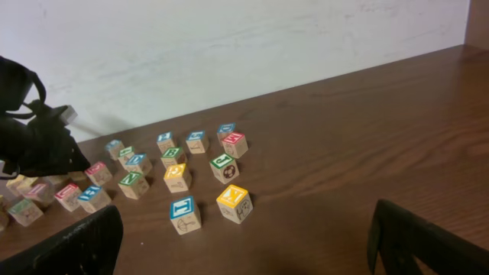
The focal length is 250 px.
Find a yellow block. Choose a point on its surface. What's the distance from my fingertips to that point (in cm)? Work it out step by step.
Where the fingertips would meet: at (241, 227), depth: about 9.5 cm
Yellow block: at (233, 195), depth: about 30.1 cm
Ahead = object depth - fingertip depth = 30.1 - 9.5 = 20.6 cm
Right of the fingertips: about -1.0 cm
Down from the fingertips: about 3.6 cm
Total distance = sqrt(ahead^2 + right^2 + down^2) = sqrt(20.6^2 + (-1.0)^2 + 3.6^2) = 20.9 cm
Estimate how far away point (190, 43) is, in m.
0.551
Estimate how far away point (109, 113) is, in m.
0.616
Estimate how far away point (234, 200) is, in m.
0.293
